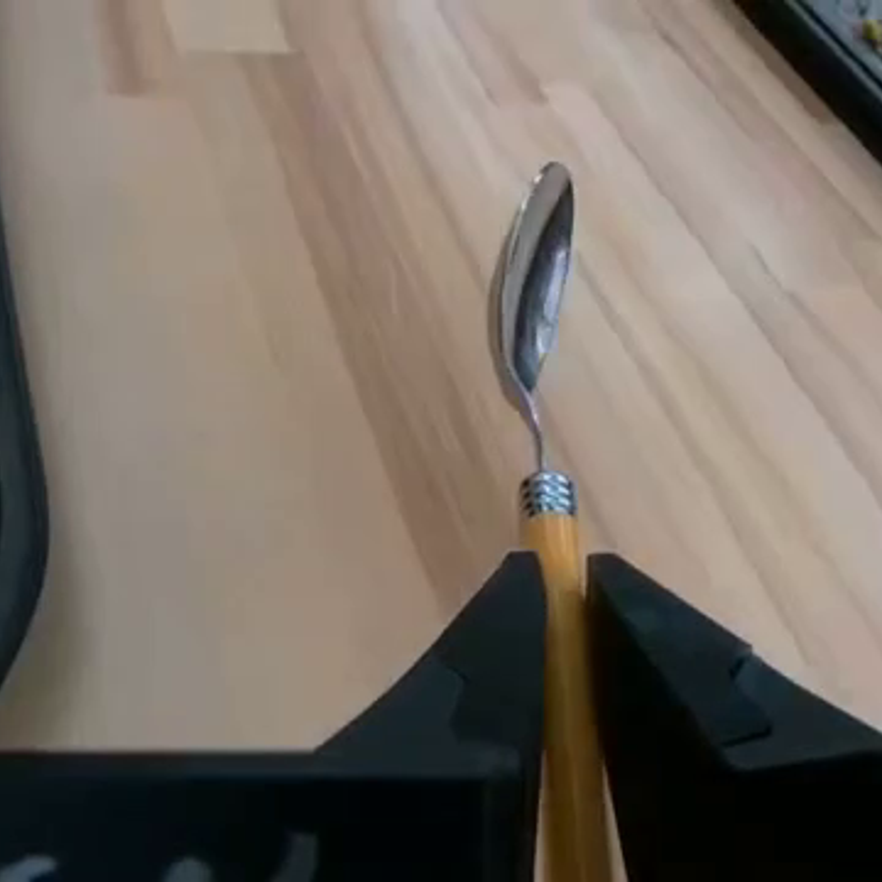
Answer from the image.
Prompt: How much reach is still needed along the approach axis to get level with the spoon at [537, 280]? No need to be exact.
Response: 40 mm.

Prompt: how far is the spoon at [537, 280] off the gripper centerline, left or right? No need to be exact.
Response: Left by 3 mm.

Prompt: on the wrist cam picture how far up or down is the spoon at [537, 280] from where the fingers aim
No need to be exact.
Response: Up by 35 mm.

